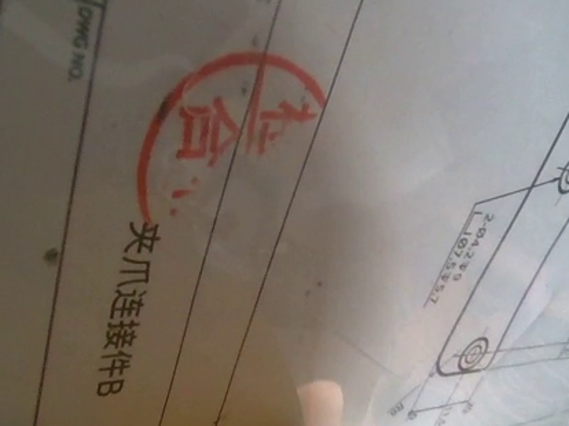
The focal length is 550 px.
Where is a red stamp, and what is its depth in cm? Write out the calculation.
Pixel: (212, 116)
Endpoints: (138, 172), (300, 68)
Apparent size = √((300 - 138)² + (172 - 68)²) = 193 px
Real size ≈ 2.3 cm
Distance = focal length · real size / apparent size = 550 · 2.3 / 193 = 6.6 cm
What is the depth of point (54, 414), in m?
0.066
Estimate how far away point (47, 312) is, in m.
0.060
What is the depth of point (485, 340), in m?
0.117
